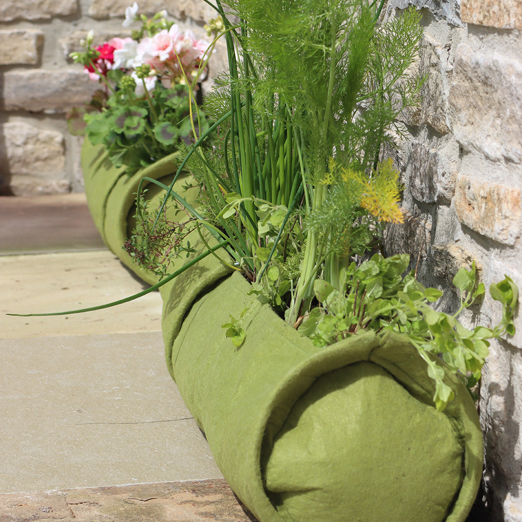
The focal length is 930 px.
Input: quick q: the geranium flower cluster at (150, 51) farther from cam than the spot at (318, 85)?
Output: yes
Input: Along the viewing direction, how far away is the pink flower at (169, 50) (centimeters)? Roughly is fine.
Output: around 156cm
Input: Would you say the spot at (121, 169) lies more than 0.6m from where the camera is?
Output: yes
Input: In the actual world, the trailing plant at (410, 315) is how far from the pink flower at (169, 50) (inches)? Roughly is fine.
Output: around 35in
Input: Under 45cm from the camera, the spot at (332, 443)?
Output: no
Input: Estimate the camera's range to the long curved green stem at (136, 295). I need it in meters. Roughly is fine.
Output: around 0.94m
